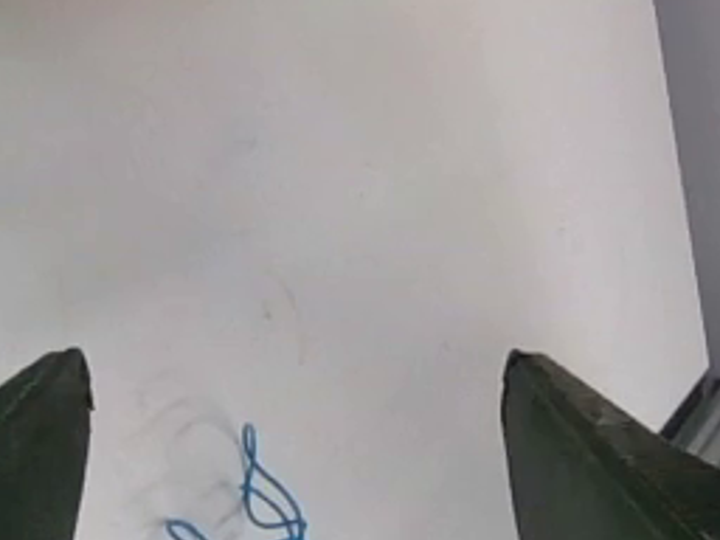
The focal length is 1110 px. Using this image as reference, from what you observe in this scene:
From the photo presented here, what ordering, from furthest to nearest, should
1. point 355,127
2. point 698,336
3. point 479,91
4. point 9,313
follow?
1. point 698,336
2. point 479,91
3. point 355,127
4. point 9,313

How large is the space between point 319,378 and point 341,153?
10.2cm

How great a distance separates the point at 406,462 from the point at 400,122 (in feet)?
0.540

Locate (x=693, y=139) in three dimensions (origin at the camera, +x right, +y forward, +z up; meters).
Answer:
(0.264, 0.890, 0.104)

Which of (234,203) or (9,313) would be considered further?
(234,203)

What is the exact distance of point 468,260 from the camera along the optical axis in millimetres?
589

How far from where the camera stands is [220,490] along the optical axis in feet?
1.400

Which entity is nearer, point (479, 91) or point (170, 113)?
point (170, 113)

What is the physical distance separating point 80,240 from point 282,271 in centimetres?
11.0

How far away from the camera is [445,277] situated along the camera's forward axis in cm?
56.9

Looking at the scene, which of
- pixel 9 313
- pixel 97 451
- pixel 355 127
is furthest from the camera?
pixel 355 127

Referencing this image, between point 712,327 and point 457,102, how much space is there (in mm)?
457

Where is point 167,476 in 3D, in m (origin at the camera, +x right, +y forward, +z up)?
(-0.071, 0.404, -0.076)

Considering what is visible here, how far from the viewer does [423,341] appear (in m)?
0.551

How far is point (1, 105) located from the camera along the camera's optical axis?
1.137 feet

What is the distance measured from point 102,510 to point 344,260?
170 millimetres

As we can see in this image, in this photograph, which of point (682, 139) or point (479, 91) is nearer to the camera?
point (479, 91)

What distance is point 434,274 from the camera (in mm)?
561

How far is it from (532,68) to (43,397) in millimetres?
568

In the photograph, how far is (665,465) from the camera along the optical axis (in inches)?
4.06

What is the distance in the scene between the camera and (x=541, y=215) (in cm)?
66.4

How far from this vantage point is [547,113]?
0.672 metres

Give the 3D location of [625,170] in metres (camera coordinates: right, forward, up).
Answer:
(0.183, 0.775, 0.070)
